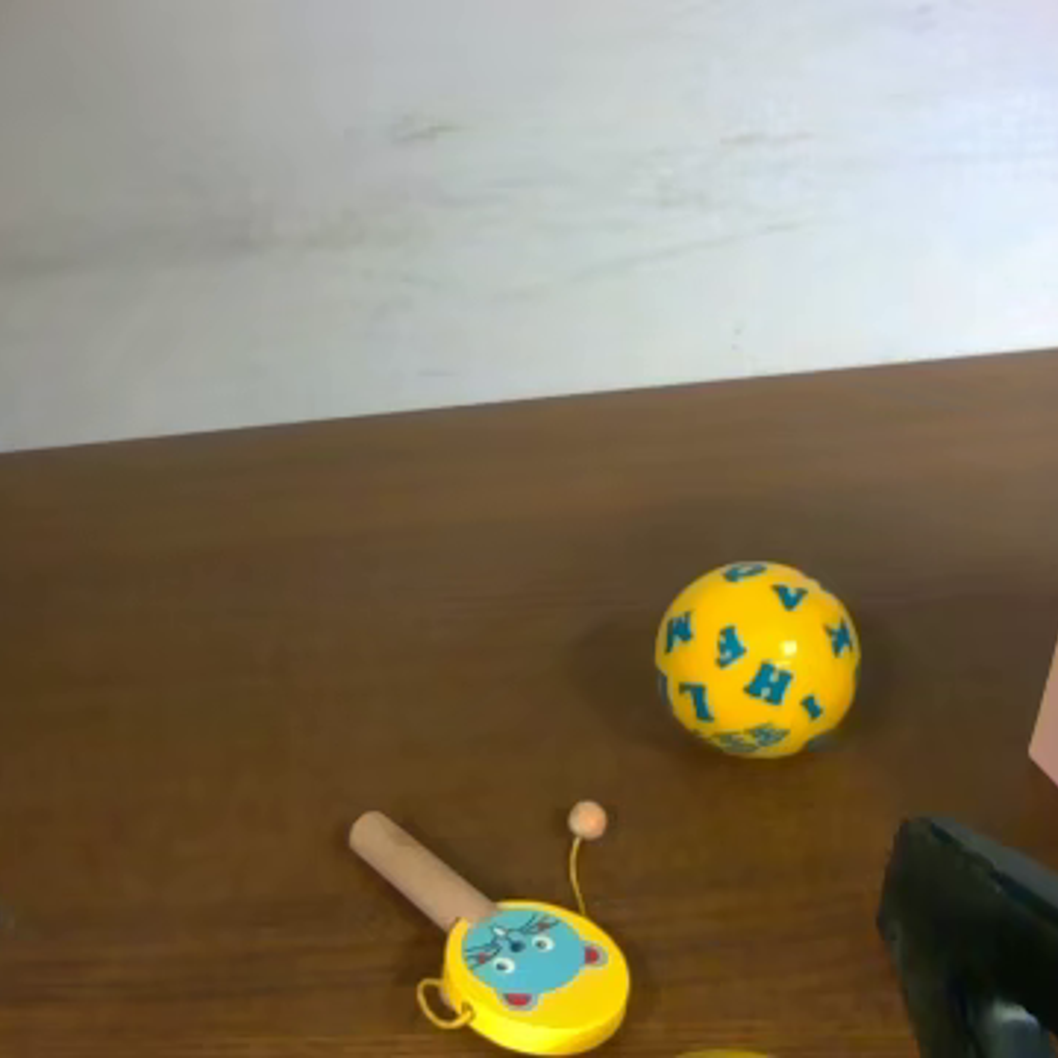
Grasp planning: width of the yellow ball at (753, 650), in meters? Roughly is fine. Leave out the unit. 0.07
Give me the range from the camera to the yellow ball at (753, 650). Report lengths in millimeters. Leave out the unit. 314
